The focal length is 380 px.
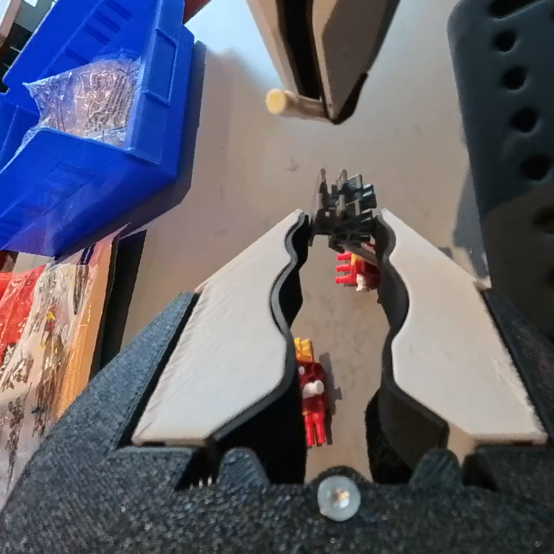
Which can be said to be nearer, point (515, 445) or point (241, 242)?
point (515, 445)

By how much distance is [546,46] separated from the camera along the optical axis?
0.421ft

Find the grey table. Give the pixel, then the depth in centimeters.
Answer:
(237, 194), 29.0 centimeters

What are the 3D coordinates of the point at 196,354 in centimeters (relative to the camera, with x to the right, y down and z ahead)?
(-1.5, 1.5, 8.3)

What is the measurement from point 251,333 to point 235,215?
0.686 feet

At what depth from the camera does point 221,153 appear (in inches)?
12.68

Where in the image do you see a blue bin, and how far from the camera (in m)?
(80,116), 0.422 m

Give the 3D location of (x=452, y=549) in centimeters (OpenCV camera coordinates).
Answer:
(2.2, 3.3, 4.5)

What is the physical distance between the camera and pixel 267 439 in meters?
0.074

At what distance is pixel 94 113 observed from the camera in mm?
385

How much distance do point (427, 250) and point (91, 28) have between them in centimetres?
48.1

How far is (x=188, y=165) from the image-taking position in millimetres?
356

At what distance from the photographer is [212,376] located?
0.077m

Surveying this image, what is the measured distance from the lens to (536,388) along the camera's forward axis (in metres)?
0.064

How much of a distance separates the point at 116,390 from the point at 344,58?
0.291ft

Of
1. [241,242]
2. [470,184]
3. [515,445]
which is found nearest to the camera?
[515,445]

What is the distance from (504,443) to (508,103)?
0.136 m

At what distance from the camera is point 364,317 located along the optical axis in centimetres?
18.5
